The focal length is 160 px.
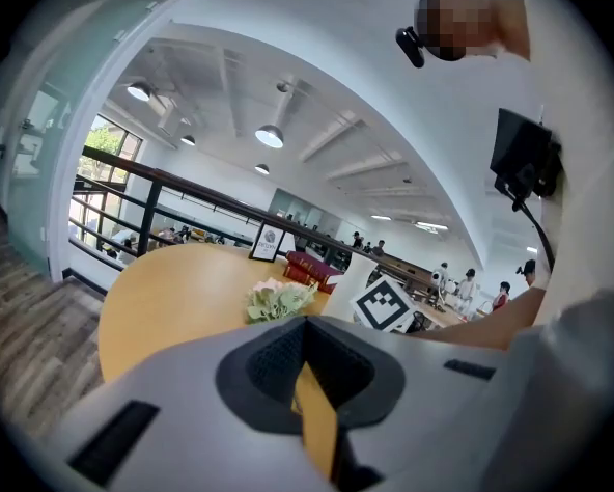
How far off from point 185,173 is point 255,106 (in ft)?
11.149

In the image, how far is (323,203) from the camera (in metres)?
6.121

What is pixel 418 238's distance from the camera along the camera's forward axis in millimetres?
4940

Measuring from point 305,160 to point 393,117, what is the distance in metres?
4.881

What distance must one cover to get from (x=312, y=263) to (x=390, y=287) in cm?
55.3

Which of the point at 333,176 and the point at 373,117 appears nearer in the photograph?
the point at 373,117

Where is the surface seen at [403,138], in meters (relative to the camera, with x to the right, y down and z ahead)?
(0.890, -0.973, 1.123)

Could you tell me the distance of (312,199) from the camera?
597.6 centimetres

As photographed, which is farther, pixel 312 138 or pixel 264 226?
pixel 312 138

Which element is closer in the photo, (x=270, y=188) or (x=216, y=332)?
(x=216, y=332)

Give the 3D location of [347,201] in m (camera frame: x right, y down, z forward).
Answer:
(1.627, -1.744, 5.952)

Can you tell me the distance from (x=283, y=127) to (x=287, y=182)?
6.685 ft

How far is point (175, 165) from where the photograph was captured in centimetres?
413.3

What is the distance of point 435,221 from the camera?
14.289 ft

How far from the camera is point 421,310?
1.229 metres

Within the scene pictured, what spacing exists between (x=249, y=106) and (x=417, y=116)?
4088mm

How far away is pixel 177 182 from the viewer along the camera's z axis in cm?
73.2

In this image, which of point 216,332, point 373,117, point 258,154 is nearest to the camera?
point 216,332

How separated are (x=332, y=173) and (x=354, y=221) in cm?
210.2

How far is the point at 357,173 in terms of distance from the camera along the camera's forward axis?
186.24 inches

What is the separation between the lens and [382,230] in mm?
5841

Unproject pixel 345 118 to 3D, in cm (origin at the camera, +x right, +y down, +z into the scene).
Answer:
(84.0, -269.3, 271.2)

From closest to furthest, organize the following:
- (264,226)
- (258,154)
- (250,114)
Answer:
(264,226) → (250,114) → (258,154)
